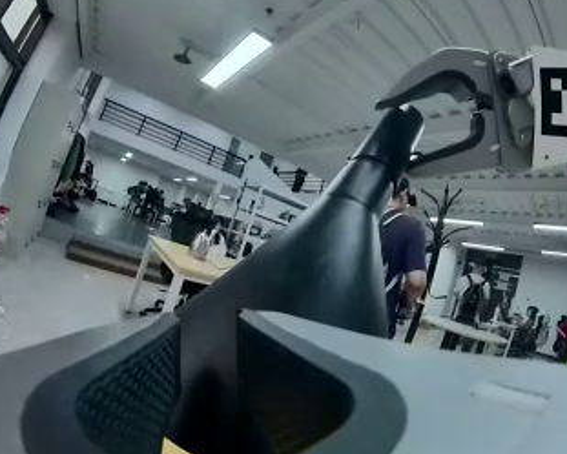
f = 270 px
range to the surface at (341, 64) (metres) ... 2.4
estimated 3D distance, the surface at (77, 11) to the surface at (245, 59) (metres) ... 1.9
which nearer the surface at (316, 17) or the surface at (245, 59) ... surface at (316, 17)
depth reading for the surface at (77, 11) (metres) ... 1.7
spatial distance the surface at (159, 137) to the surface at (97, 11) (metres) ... 2.3
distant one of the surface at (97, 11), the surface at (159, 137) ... surface at (159, 137)
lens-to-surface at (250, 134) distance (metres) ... 4.2
